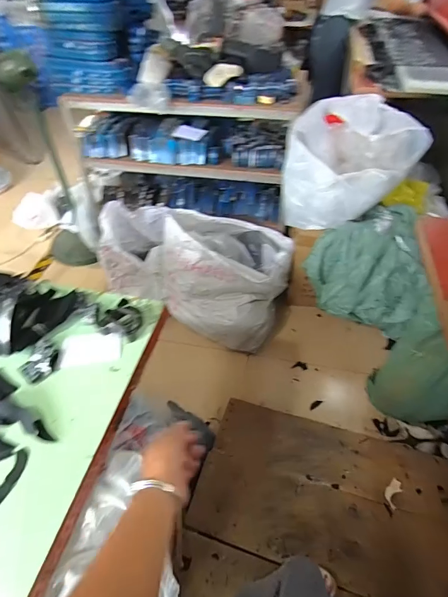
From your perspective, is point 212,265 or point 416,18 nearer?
point 212,265

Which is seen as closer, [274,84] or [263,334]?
[274,84]

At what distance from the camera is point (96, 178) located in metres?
2.23

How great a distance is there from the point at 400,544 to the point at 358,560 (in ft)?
0.47

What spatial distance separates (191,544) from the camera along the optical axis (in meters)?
1.14

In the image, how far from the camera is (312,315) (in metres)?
1.94

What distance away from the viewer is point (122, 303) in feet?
3.38

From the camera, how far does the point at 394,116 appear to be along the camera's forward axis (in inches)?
52.56

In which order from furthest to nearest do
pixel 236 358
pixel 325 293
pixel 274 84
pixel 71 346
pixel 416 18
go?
pixel 416 18 → pixel 236 358 → pixel 325 293 → pixel 274 84 → pixel 71 346

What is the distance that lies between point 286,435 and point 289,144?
3.701 feet

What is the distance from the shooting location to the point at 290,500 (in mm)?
1246

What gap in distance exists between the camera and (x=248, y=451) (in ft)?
4.46

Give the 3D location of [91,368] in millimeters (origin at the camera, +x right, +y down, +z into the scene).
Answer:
(-349, 183, 925)

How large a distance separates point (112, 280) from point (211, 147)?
828 millimetres

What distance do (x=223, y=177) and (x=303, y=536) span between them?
1.60 m

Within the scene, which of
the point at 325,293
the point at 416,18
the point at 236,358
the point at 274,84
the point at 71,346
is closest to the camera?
the point at 71,346

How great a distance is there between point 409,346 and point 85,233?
197.7 cm

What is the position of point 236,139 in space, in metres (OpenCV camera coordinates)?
(0.063, -0.778, 1.726)

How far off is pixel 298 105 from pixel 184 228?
684 millimetres

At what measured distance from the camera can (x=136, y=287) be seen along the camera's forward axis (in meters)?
1.99

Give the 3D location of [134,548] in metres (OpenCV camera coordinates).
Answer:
(-0.096, 0.268, 0.378)

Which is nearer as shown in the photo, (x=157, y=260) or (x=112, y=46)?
(x=112, y=46)

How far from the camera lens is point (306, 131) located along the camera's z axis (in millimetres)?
1292
